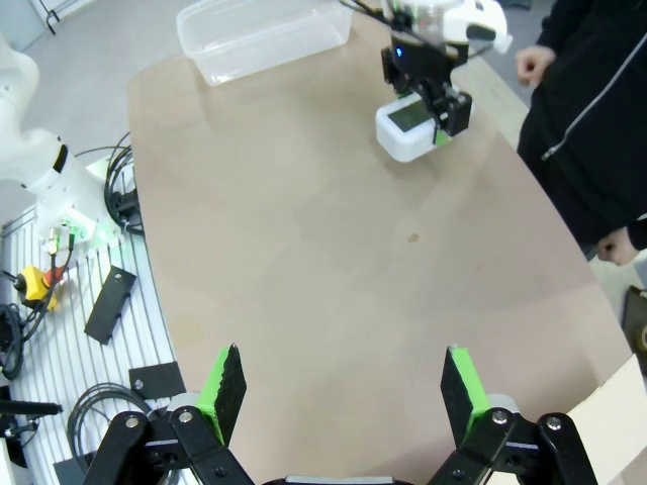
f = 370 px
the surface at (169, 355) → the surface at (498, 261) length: 56 centimetres
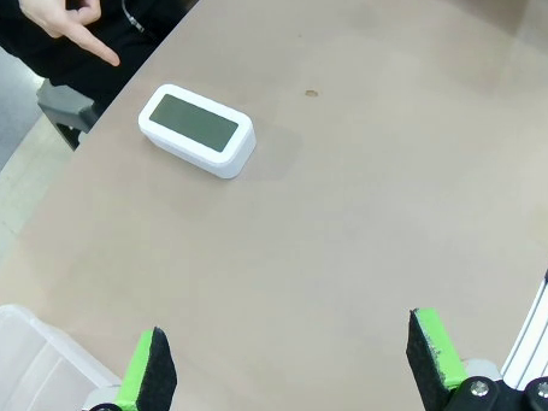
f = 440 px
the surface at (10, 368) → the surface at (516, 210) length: 63 centimetres
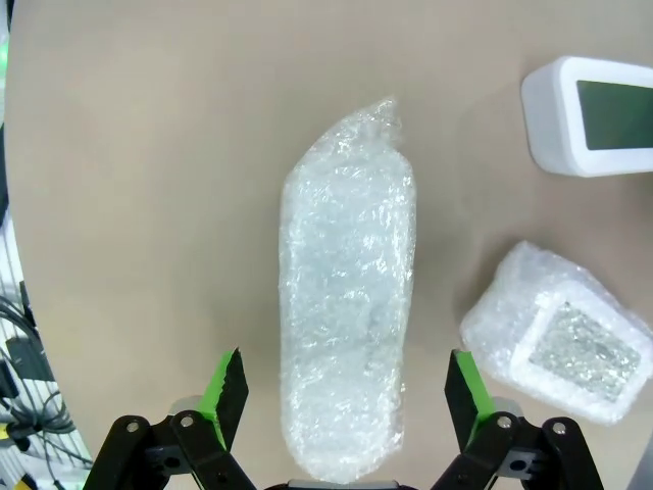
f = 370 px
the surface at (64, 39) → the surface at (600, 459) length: 62 centimetres
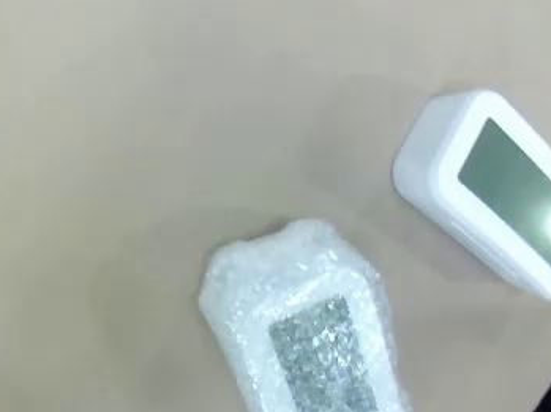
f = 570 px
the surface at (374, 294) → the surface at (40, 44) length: 21 centimetres
